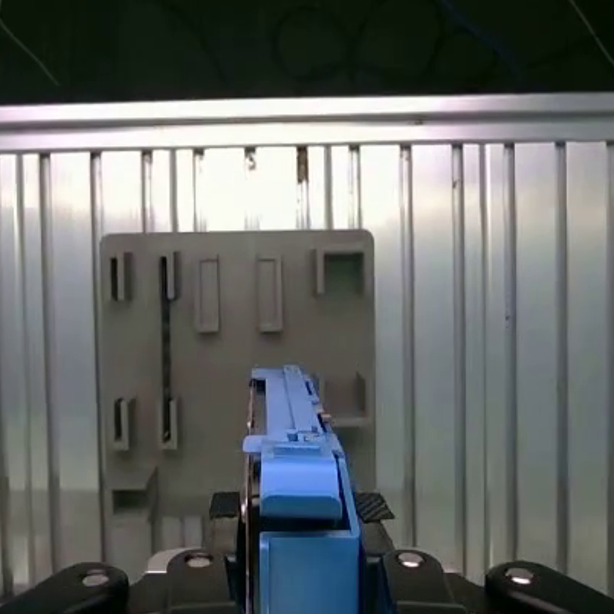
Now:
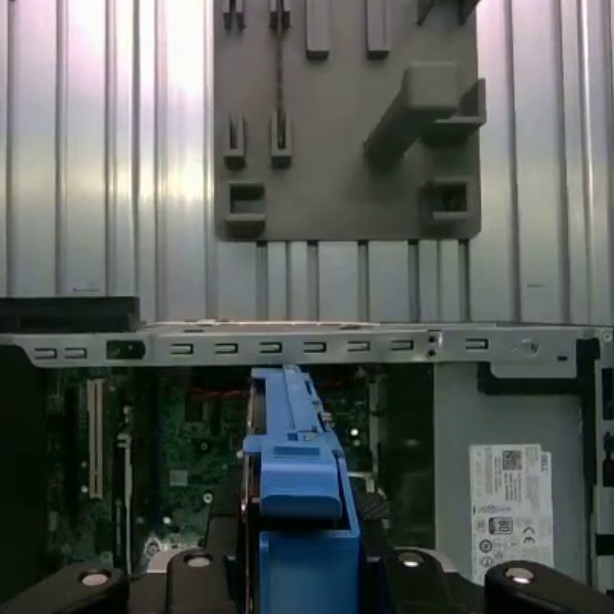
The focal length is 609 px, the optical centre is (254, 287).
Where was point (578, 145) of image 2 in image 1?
[478, 417]
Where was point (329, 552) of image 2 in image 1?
moved
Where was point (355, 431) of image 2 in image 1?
out of view
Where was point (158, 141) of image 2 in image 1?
[49, 411]
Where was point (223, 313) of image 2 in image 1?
hidden
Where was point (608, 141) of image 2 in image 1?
[510, 411]
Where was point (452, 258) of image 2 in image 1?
hidden
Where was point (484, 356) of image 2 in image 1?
out of view
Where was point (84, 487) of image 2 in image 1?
out of view
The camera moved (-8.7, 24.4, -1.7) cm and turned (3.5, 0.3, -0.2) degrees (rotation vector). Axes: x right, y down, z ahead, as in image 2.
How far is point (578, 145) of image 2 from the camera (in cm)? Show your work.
Match in image 1: (478, 417)
Lens distortion: small
Corrected for the turn = (478, 417) rotated by (-3.5, -0.3, 0.2) degrees = (477, 457)
Disparity in y = 457 - 145 = 312 px
Pixels from centre = 457 - 287 = 170 px
Depth = (focal length * move down - pixels from centre * move ahead) / disparity = (609 * 24.4 - 170 * (-1.7)) / 312 = (14859.6 - (-289)) / 312 = 15148.6 / 312 = 48.6 cm
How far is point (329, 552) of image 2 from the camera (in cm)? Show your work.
Match in image 1: it moved, so can't triangulate
Estimated depth ~ 12.8 cm
